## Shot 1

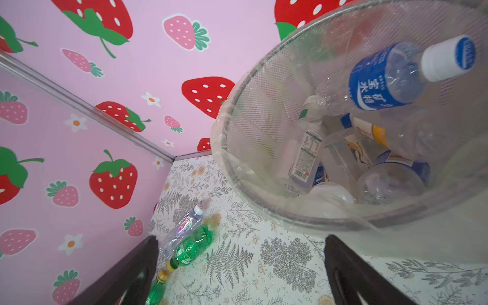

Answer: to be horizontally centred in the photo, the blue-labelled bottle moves left.
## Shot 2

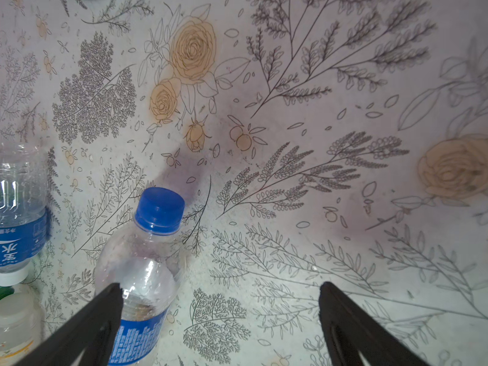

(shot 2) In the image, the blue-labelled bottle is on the left.
